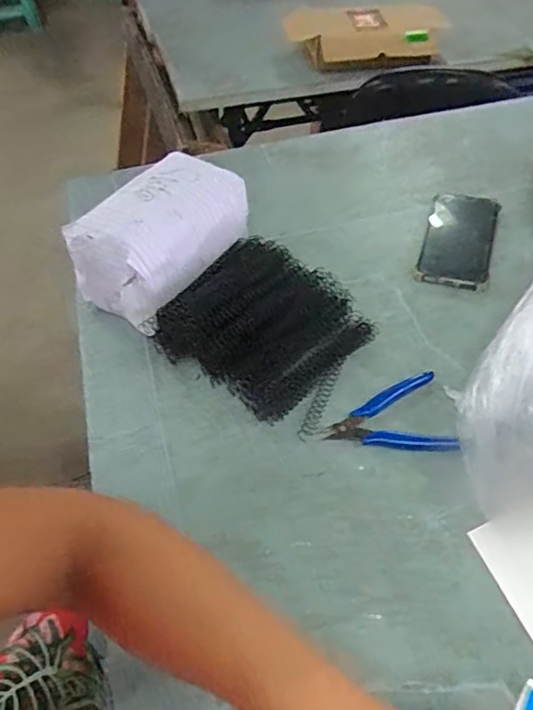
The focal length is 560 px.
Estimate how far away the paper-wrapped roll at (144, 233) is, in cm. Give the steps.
Edge pixels: (213, 164), (86, 301)
Physical span parallel to the image plane ≈ 19.9 cm
Span in pixels = √((213 - 86)² + (301 - 164)²) = 187 px
Distance = focal length × physical span / span in pixels = 560 × 19.9 / 187 = 59.6 cm
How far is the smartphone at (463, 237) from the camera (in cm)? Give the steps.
Edge pixels: (466, 195), (450, 286)
Physical span parallel to the image plane ≈ 10.9 cm
Span in pixels = √((466 - 450)² + (286 - 195)²) = 92 px
Distance = focal length × physical span / span in pixels = 560 × 10.9 / 92 = 66.3 cm
